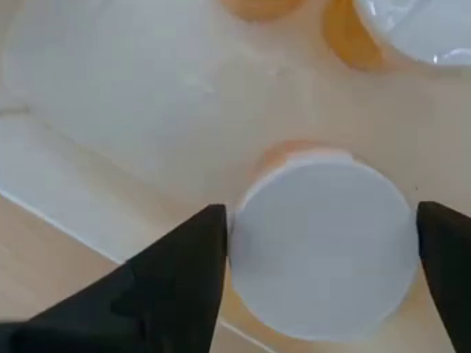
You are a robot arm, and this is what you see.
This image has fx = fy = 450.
1. How far is the white cap @ (323, 248) from the fingertips, broken down into sideways, up-down and forward-back? Report lengths in cm. Use signs: + is left and up and forward.
(+0.1, -0.1, -0.6)
